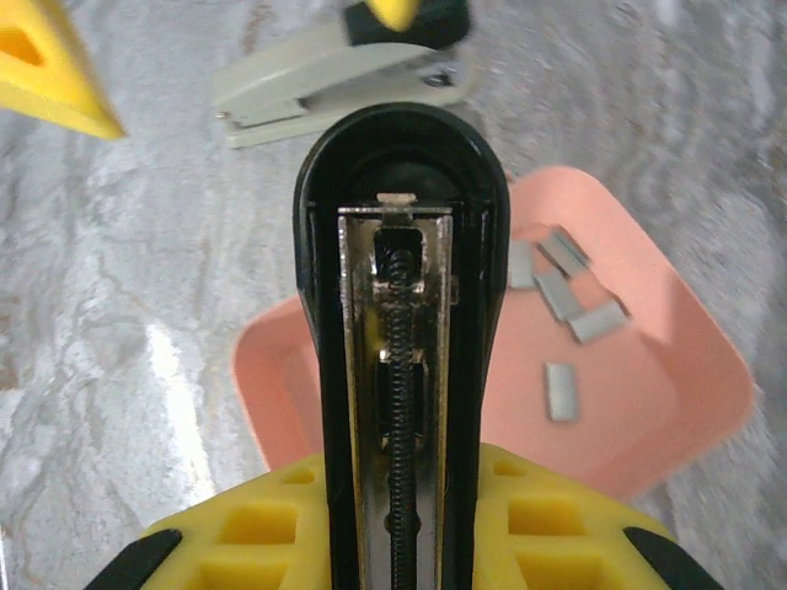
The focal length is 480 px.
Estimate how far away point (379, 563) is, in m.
0.067
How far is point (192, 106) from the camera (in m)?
0.298
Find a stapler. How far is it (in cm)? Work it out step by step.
Location: (342, 66)
Endpoints: (213, 93), (457, 42)
Apparent size = √((457 - 213)² + (93 - 42)²) = 249 px
Actual size ≈ 13.4 cm
Distance = focal length × actual size / apparent size = 480 × 13.4 / 249 = 25.8 cm
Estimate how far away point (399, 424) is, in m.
0.062
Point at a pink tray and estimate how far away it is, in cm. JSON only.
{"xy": [665, 384], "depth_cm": 22.2}
